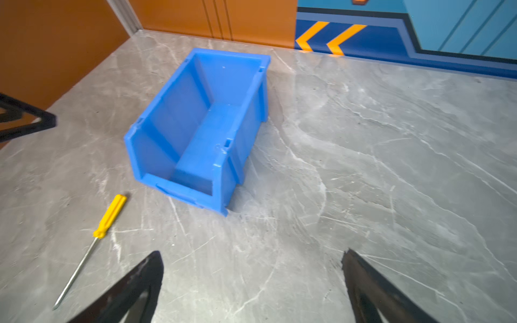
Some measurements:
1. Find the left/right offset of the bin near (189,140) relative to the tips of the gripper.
From here, 12.6 cm to the left.
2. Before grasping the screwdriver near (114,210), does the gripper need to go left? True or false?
true
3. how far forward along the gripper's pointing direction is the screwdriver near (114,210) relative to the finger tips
Still 18.1 cm.
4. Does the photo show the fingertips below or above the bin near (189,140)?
In the photo, the fingertips are below the bin near (189,140).
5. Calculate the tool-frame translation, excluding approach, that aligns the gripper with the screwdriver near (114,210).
Move 23.7 cm to the left and 13.3 cm down.
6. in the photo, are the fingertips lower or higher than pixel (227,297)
In the photo, the fingertips appear higher than pixel (227,297).
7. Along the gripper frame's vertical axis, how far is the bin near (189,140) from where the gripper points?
The TCP, moving up or down in the gripper frame to center on the bin near (189,140), needs to go 5.5 cm down.
